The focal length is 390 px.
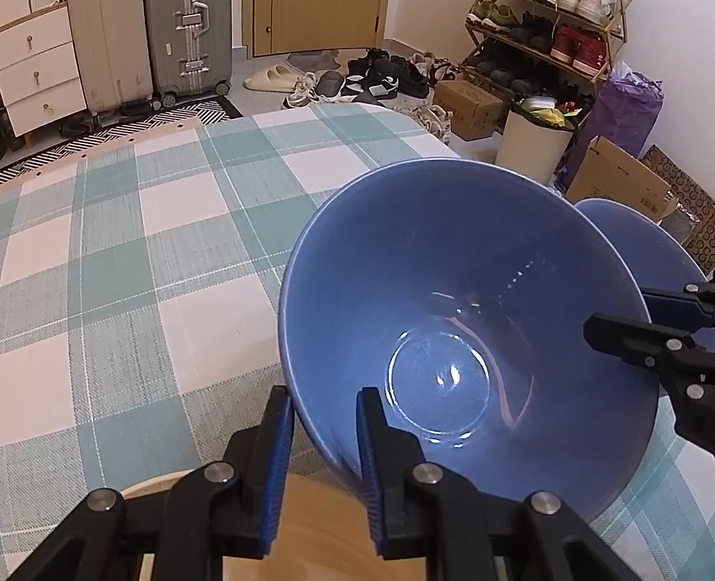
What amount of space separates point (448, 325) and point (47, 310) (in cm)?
34.5

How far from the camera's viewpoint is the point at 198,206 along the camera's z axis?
0.391m

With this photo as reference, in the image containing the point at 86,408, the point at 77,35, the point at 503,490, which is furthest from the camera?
the point at 77,35

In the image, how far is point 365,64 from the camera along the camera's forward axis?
2.095 meters

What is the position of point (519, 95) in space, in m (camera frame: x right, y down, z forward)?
(0.796, -0.935, 1.586)

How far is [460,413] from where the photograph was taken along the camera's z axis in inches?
8.18

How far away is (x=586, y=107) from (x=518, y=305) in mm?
1726

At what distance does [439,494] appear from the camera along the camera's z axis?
71 millimetres

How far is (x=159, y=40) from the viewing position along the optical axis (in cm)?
142.4

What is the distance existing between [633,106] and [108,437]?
6.122 ft

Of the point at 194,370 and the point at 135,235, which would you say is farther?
the point at 135,235

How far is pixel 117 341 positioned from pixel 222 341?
0.091 m

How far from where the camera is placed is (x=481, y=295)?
0.755ft

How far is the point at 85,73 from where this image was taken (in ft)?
4.318

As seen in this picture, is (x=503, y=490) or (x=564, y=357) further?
(x=564, y=357)

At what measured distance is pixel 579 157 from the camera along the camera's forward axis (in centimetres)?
144.0

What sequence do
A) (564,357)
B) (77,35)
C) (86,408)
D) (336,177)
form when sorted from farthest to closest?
1. (77,35)
2. (336,177)
3. (86,408)
4. (564,357)

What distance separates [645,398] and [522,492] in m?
0.080

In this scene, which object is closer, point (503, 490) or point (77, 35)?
point (503, 490)

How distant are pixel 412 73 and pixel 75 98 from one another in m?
1.862

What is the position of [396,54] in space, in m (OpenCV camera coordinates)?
(0.341, -1.861, 2.654)

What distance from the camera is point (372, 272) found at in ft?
0.661

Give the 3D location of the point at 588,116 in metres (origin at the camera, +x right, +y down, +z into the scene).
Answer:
(1.040, -0.772, 1.381)
